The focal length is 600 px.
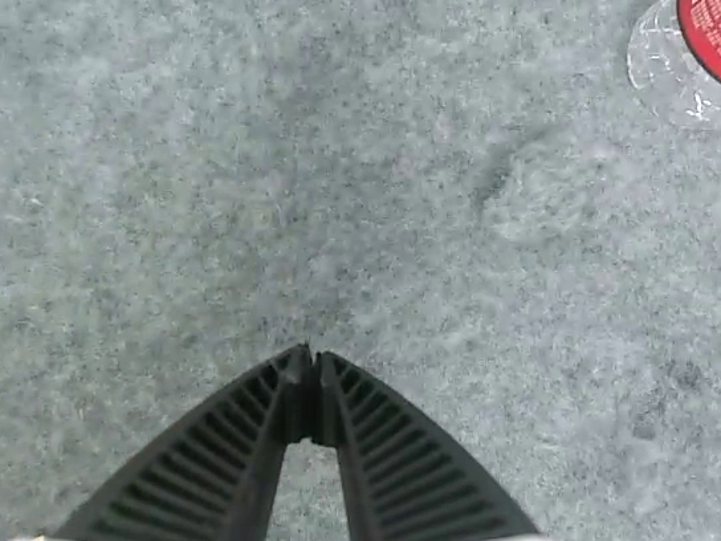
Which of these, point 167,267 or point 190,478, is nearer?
point 190,478

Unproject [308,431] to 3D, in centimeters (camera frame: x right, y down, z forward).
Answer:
(-1.1, 3.5, 12.8)

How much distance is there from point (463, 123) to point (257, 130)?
0.264ft

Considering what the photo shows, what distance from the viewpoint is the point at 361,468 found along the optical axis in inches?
3.82

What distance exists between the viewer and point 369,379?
0.395 ft

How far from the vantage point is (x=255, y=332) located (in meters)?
0.20

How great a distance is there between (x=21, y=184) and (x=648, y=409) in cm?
23.8

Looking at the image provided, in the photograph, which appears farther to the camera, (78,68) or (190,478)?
(78,68)

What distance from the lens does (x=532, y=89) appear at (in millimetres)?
247

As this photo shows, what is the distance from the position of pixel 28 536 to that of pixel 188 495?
0.12 m

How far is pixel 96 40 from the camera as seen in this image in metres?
0.21

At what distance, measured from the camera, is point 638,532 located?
0.728ft

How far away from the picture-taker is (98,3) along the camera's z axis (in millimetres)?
213

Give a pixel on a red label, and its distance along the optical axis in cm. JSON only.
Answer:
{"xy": [712, 20], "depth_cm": 21.6}

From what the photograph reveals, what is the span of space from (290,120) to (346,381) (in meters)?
0.13

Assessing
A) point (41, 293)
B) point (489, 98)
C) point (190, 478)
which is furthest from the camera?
point (489, 98)

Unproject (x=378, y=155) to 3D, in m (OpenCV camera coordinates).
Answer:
(0.007, -0.043, 0.227)

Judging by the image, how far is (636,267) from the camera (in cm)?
24.3
